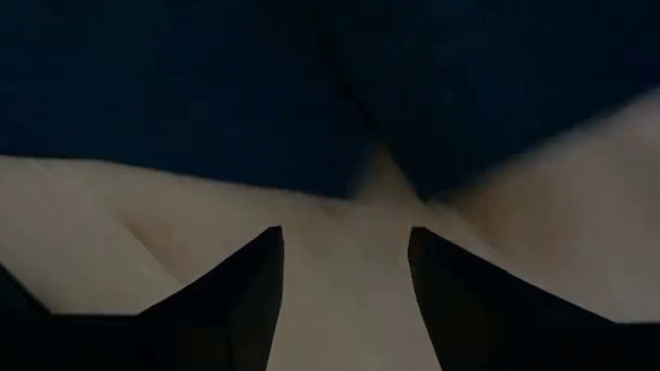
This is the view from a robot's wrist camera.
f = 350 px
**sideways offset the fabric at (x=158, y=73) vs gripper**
6.4 cm left, approximately.

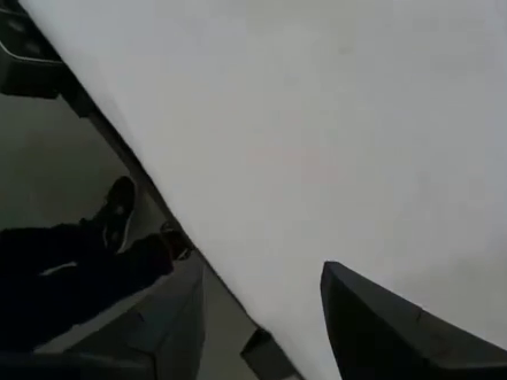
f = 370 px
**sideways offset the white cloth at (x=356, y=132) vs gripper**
5.5 cm right, approximately.

